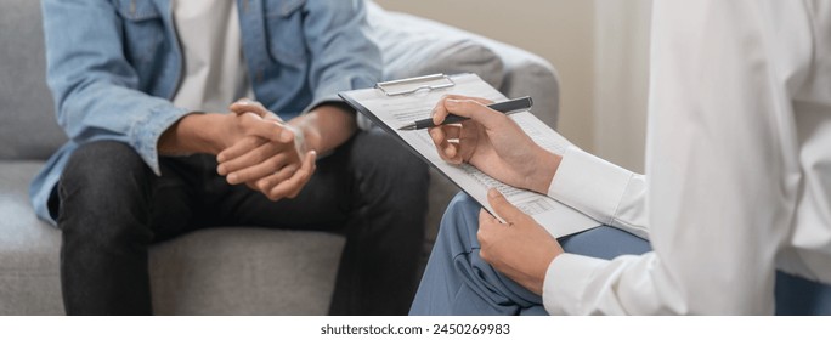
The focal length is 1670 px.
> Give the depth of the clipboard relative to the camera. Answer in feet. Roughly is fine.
Around 5 ft.
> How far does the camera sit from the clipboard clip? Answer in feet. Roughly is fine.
Around 6 ft.
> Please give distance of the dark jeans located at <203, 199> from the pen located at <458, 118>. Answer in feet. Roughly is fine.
Around 2 ft.
